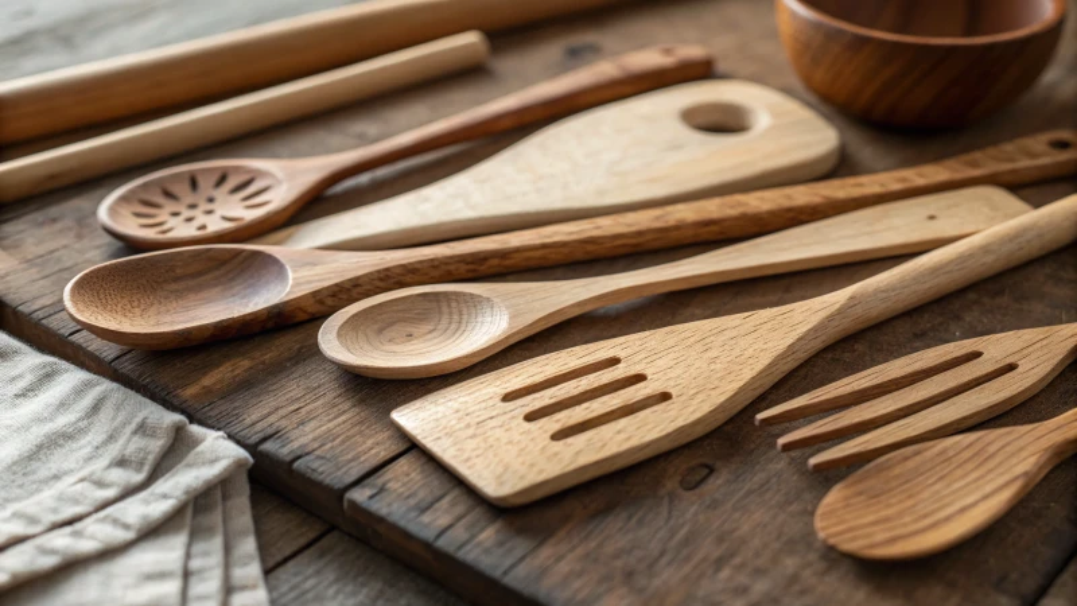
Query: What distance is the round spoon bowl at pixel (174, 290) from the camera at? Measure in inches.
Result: 21.9in.
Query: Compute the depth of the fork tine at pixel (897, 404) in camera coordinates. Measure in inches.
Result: 19.6in.
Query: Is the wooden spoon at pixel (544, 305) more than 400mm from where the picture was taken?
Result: Yes.
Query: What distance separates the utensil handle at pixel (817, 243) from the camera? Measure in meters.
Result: 0.584m.
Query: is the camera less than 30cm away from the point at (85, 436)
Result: No.
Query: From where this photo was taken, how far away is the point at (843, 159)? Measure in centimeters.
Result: 66.2cm.
